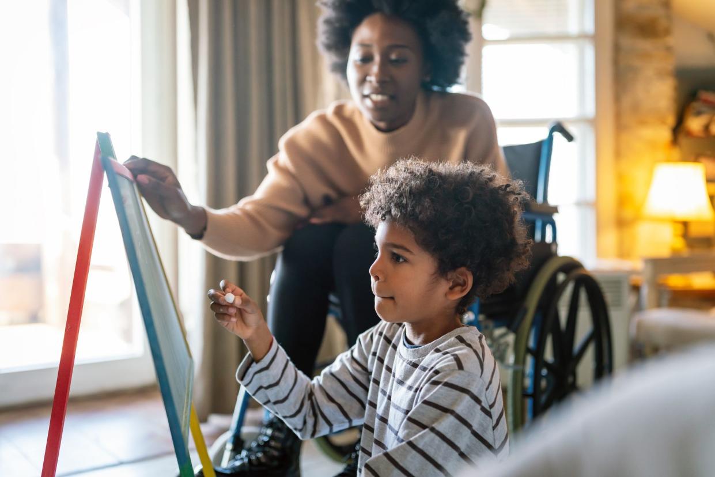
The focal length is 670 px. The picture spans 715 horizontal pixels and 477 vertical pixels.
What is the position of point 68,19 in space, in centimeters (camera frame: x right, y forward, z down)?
(-106, 248, -81)

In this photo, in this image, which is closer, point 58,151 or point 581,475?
point 581,475

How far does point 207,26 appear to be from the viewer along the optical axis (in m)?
2.37

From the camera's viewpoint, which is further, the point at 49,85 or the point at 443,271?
the point at 49,85

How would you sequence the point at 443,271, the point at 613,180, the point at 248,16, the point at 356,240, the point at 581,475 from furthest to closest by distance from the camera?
the point at 613,180 → the point at 248,16 → the point at 356,240 → the point at 443,271 → the point at 581,475

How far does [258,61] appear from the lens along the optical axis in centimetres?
248

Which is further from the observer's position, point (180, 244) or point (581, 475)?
point (180, 244)

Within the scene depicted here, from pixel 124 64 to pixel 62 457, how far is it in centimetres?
150

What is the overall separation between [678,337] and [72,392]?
2.21 metres

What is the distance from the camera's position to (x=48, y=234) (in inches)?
95.7

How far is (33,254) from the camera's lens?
2422 mm

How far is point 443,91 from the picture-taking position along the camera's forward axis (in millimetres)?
1690

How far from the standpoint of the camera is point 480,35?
304 cm

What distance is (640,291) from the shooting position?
2996mm

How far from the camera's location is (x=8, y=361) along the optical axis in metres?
2.40

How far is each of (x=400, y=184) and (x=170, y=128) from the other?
1.92 metres

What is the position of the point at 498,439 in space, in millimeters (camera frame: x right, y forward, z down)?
(178, 850, 253)

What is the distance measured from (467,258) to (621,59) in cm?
269

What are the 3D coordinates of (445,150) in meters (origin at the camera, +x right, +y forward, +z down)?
(0.20, 1.56, -0.20)

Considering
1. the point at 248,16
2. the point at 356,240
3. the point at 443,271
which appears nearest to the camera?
the point at 443,271

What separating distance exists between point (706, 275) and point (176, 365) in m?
3.24

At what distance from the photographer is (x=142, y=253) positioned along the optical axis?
0.86 m

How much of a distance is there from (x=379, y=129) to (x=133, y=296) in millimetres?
1543
